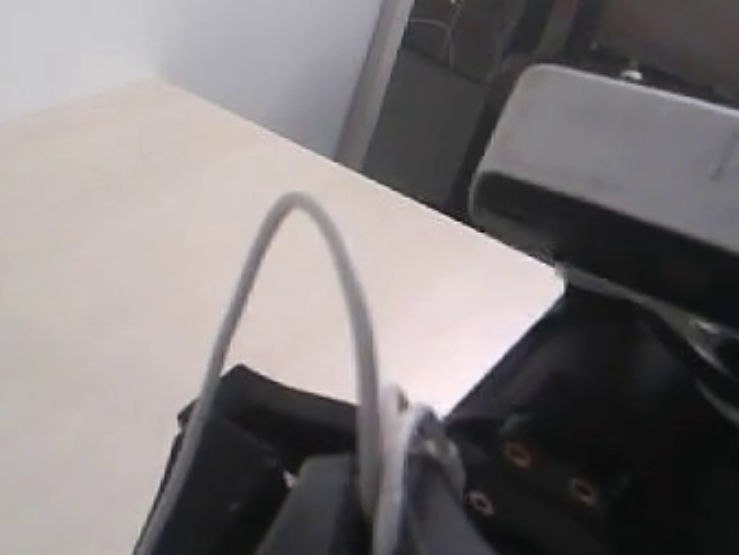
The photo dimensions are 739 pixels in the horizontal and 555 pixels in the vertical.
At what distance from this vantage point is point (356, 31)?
1.531 m

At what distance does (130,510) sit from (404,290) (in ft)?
1.139

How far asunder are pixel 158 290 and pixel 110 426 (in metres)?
0.158

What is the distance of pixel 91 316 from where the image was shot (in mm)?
723

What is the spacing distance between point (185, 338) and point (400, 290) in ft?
0.675

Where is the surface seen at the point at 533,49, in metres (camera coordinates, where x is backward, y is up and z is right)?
(-2.577, 0.547, 0.394)

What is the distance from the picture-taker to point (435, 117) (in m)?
3.168

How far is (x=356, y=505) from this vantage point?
0.103 m

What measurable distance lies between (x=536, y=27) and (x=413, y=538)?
2570mm

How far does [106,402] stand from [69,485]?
7.5cm

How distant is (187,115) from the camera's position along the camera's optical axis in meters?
1.052

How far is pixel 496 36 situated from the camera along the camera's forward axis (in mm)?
3464

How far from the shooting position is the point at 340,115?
1.628 metres

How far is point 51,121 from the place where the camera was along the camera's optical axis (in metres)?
0.956

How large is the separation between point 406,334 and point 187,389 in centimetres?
19.5

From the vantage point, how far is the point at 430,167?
282.8 centimetres

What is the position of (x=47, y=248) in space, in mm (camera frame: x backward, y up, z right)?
(-780, 21, -233)

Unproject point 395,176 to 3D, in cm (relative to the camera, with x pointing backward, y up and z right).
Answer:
(-272.0, 25.6, 6.7)
